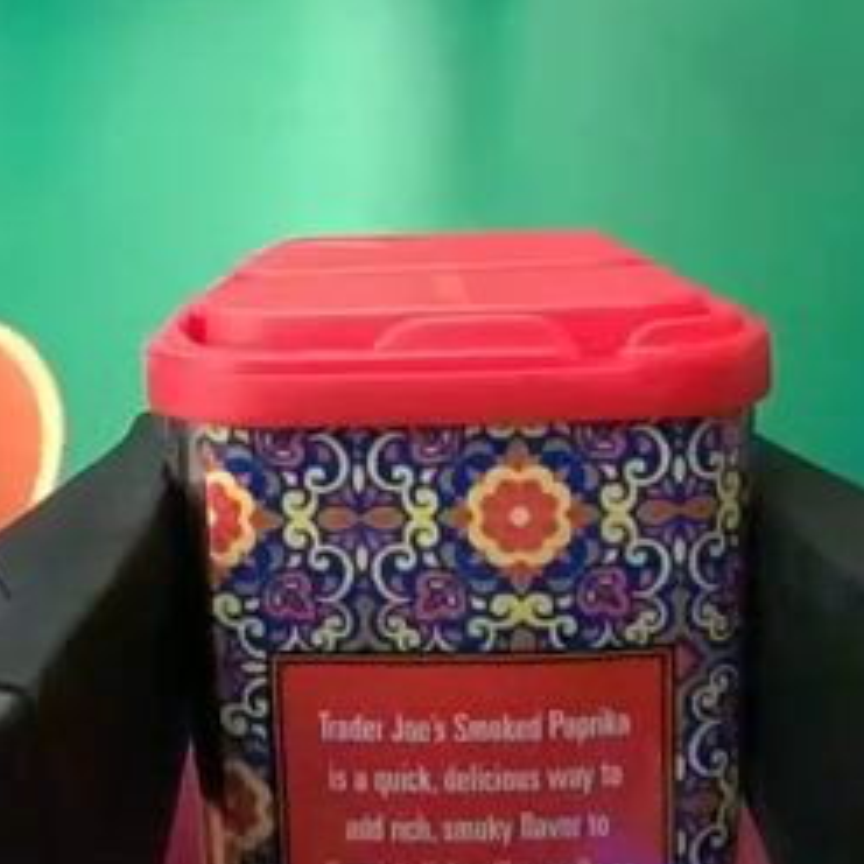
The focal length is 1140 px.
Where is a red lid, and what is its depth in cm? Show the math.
Pixel: (508, 327)
Edges: (158, 336), (759, 321)
Size in the image = sqrt((759 - 158)^2 + (336 - 321)^2) = 601 px
Real size ≈ 4.3 cm
Distance = focal length * real size / size in the image = 1140 * 4.3 / 601 = 8.2 cm
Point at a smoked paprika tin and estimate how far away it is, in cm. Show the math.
Pixel: (452, 404)
Edges: (208, 563), (739, 563)
Size in the image = 739 - 208 = 531 px
Real size ≈ 3.7 cm
Distance = focal length * real size / size in the image = 1140 * 3.7 / 531 = 7.9 cm
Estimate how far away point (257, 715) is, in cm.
8.0
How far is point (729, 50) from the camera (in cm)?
44.5
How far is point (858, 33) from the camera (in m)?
0.454
